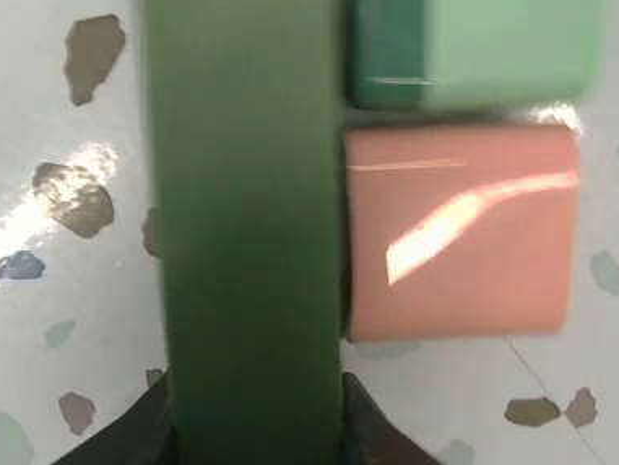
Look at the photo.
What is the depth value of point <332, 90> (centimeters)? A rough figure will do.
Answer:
Around 10cm
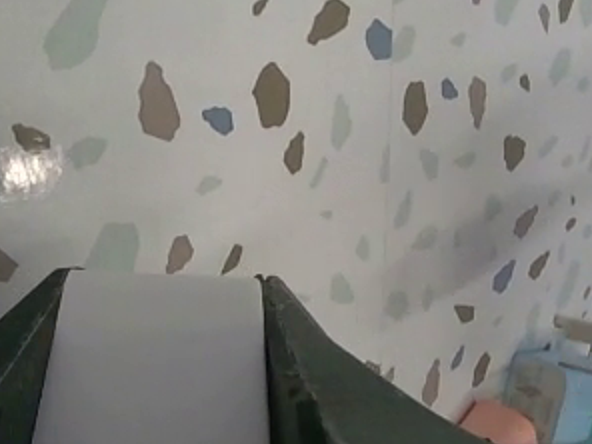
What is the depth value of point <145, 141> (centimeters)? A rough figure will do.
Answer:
Around 19cm
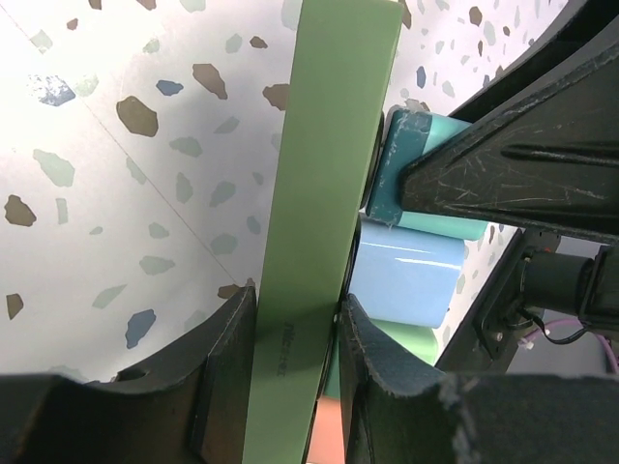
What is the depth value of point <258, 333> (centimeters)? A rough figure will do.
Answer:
Around 14cm
